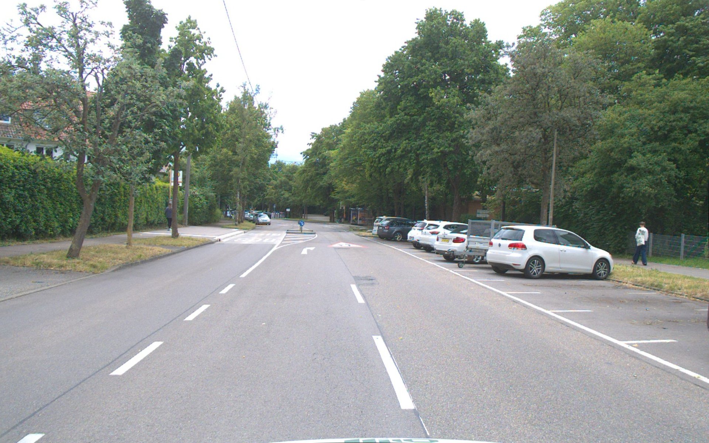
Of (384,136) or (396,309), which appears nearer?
(396,309)

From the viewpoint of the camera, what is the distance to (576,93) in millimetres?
25852

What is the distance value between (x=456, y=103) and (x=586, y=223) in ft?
33.0

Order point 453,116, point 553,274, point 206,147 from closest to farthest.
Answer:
point 553,274, point 206,147, point 453,116

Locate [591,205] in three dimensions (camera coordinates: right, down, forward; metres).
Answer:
(12.40, -0.61, 32.04)

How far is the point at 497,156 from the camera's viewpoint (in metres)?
25.7

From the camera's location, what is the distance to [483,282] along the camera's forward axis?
15032 mm

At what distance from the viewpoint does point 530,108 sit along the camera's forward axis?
25.2 meters

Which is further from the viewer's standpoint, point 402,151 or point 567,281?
point 402,151

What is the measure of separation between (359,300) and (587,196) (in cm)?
2376

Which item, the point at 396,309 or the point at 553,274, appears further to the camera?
the point at 553,274

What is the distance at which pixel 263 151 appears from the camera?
60.7 meters

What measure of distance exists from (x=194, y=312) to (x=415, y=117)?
34.2 metres

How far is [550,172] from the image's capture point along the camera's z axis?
85.1 feet

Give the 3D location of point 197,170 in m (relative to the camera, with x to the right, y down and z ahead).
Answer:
(-17.17, -4.80, 62.71)

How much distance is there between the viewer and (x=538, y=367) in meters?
6.35

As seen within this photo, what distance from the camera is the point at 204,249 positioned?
25.7 meters

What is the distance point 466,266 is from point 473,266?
291mm

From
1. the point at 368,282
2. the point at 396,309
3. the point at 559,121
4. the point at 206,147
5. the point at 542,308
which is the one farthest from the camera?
the point at 206,147

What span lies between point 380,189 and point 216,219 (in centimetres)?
1909

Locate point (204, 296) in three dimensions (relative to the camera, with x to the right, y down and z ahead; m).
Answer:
(-2.96, 1.43, 11.29)

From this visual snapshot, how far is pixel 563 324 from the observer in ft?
29.9

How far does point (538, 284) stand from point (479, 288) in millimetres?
2471
